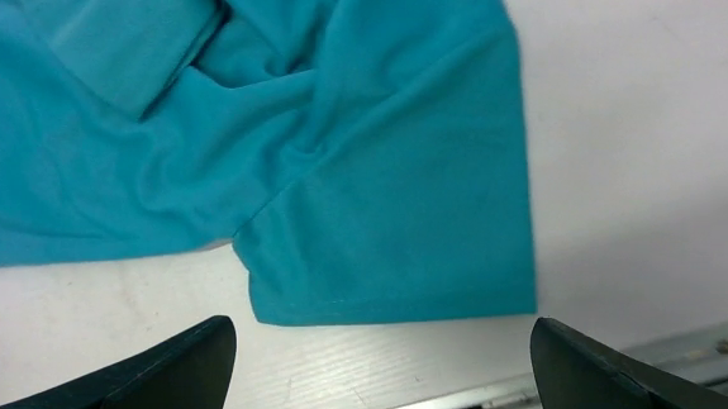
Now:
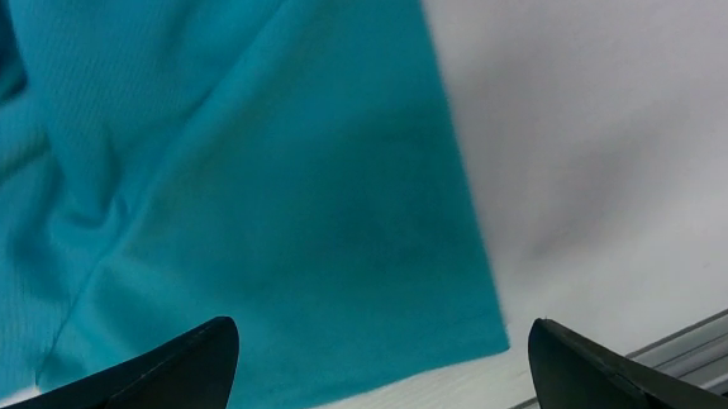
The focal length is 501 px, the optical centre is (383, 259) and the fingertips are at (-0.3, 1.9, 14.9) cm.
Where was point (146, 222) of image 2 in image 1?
[332, 157]
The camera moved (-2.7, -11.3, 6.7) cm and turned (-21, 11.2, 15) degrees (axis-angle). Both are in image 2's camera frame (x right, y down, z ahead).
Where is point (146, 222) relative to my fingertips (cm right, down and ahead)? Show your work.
In image 1: (332, 157)
Lens distortion: small
Without the rotation = (332, 157) rotated by (21, -11.2, -15) degrees = (155, -33)
Shift in y = -33 - 222 = -255 px
Pixels from centre = -33 - 259 = -292 px
Depth = (focal length * move down - pixels from centre * move ahead) / shift = (501 * (-11.3) - (-292) * 6.7) / (-255) = (-5661.3 - (-1956.4)) / (-255) = -3704.9 / (-255) = 14.5 cm
Right of the camera = (x - centre x) * depth / focal length = (146 - 383) * 14.5 / 501 = -6.9 cm
Down from the camera = (y - centre y) * depth / focal length = (222 - 259) * 14.5 / 501 = -1.1 cm
Offset = (right, down, depth) - fingertips = (-6.9, -1.1, 14.5) - (-0.3, 1.9, 14.9) = (-6.6, -3.0, -0.4) cm
Between the fingers? no
